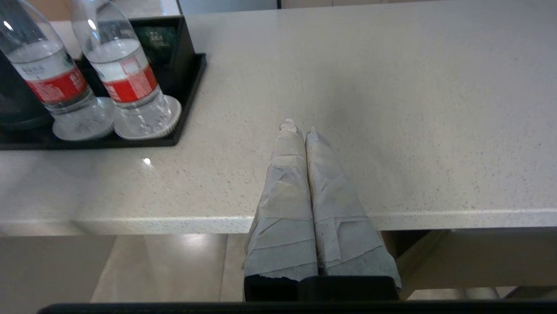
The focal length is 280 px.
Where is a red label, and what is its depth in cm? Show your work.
Position in the image: (55, 90)
Endpoints: (54, 76), (62, 101)
Size in the image = sqrt((62 - 54)**2 + (101 - 76)**2) = 26 px
True size ~ 3.3 cm
Distance from the camera = focal length * true size / size in the image = 280 * 3.3 / 26 = 35.5 cm
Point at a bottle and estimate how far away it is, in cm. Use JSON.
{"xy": [31, 46], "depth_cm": 33.7}
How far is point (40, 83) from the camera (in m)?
0.359
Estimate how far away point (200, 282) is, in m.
1.069
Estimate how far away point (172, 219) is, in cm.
34.0
